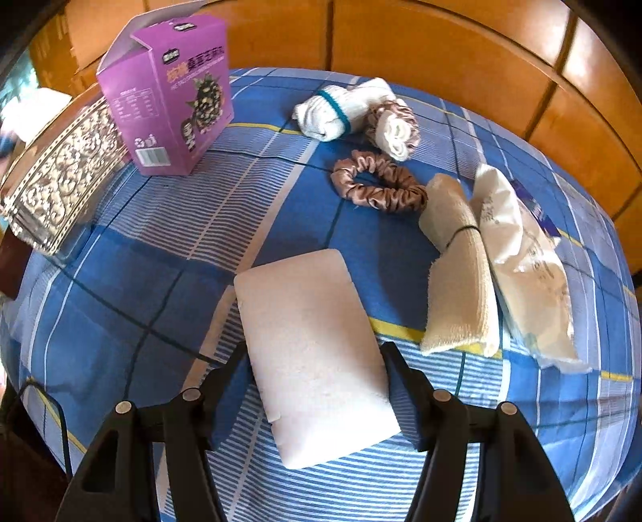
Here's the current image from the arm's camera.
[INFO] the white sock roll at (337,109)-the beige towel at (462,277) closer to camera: the beige towel
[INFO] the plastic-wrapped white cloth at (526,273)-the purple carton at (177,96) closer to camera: the plastic-wrapped white cloth
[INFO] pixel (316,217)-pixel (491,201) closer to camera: pixel (491,201)
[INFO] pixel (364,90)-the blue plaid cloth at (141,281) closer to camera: the blue plaid cloth at (141,281)
